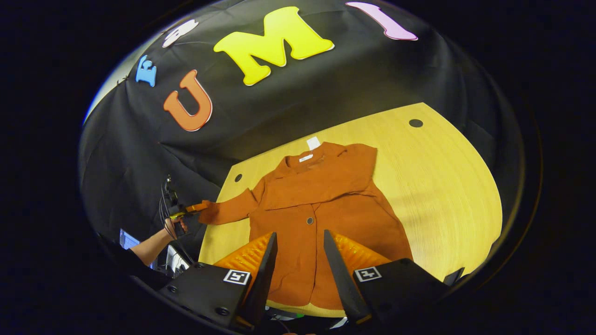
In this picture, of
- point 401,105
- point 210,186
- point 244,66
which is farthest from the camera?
point 210,186

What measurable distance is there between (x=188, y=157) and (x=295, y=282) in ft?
2.99

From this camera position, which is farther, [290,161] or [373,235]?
[290,161]

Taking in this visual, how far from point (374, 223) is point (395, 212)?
0.06 metres

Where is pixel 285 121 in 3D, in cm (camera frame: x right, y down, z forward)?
(-5.6, -24.1, 60.1)

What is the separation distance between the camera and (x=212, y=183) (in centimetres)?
93.6

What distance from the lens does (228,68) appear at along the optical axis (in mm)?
390

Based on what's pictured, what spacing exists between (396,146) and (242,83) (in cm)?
60.9

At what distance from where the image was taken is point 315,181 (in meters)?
0.46

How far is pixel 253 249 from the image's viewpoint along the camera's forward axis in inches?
4.19

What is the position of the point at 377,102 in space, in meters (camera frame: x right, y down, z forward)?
(0.331, -0.328, 0.499)

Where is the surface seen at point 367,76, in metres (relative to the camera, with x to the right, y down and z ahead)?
(0.255, -0.401, 0.407)

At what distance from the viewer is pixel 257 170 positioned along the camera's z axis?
0.70 meters

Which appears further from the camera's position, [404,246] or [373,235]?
[373,235]

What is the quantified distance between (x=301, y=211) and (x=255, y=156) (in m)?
0.50

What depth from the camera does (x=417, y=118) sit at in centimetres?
42.7

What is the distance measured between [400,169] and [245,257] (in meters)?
0.43

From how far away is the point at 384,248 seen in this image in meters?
0.25

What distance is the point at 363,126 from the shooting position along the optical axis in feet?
1.80

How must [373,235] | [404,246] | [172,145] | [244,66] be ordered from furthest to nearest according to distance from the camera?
1. [172,145]
2. [244,66]
3. [373,235]
4. [404,246]

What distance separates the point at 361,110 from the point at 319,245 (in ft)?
1.92

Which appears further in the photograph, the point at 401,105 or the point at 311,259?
the point at 401,105

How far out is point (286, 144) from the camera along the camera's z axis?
2.378 ft
